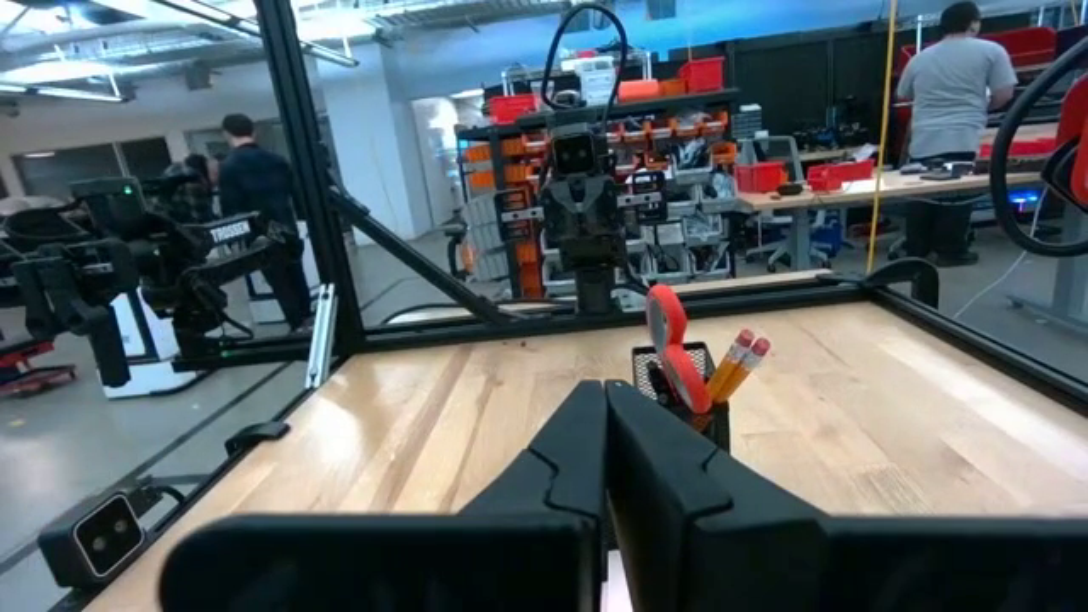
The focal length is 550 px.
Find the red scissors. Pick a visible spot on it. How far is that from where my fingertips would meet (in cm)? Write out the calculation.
Where the fingertips would meet: at (601, 399), depth ≈ 10.9 cm
Red scissors: at (667, 317), depth ≈ 28.9 cm
Forward = object depth - fingertip depth = 28.9 - 10.9 = 18.0 cm
Right of the fingertips ≈ 5.2 cm
Down from the fingertips ≈ -1.3 cm
Total distance = sqrt(forward^2 + right^2 + down^2) = sqrt(18.0^2 + 5.2^2 + (-1.3)^2) = 18.8 cm
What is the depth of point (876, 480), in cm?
37.7
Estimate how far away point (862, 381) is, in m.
0.51
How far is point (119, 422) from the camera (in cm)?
260.1
